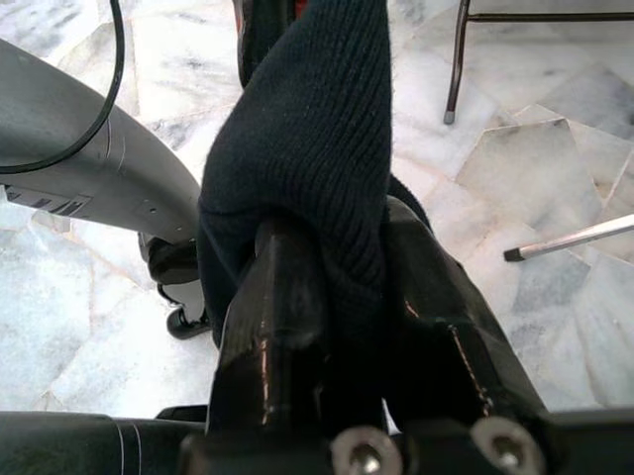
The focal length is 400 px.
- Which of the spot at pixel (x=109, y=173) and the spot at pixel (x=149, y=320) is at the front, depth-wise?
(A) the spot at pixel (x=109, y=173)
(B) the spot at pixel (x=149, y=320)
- (A) the spot at pixel (x=109, y=173)
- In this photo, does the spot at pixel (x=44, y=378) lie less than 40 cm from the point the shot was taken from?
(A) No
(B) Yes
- (A) No
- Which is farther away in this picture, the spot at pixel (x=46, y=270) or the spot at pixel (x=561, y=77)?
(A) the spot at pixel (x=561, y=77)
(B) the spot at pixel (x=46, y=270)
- (A) the spot at pixel (x=561, y=77)
